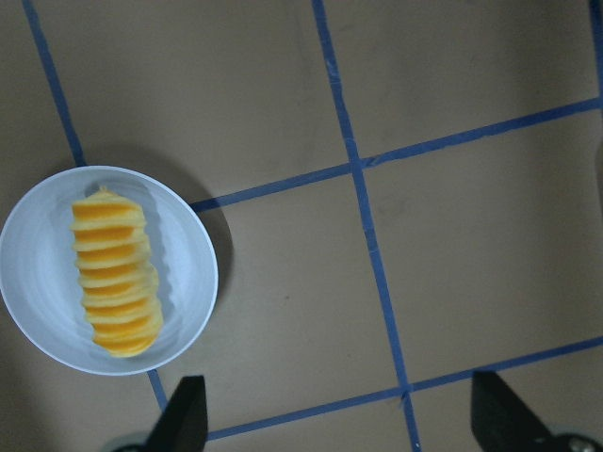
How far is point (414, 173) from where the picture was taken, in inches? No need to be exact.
16
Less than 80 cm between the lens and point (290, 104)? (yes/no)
Yes
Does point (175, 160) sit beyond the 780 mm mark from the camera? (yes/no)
No
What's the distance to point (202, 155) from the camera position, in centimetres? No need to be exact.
41
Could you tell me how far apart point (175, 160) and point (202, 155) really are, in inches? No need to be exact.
1
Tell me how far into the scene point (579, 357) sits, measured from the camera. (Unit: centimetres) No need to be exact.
45
